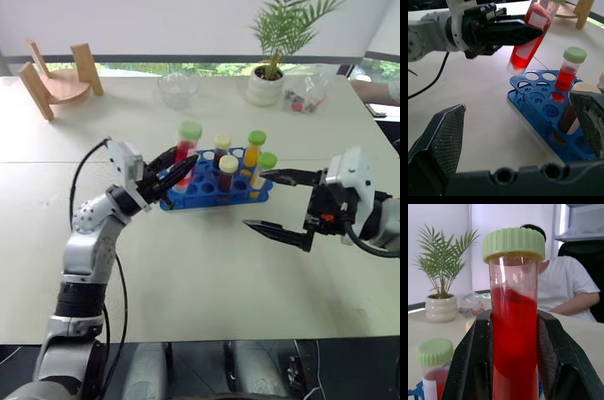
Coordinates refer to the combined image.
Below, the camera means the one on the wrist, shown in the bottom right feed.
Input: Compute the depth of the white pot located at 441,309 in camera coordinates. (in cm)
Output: about 49 centimeters
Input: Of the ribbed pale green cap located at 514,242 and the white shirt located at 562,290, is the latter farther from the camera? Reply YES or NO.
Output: YES
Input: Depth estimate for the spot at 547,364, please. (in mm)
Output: about 68 millimeters
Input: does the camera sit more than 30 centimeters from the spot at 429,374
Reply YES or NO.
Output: NO
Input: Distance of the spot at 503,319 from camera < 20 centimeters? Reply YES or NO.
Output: YES
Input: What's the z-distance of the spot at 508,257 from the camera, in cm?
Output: about 8 centimeters
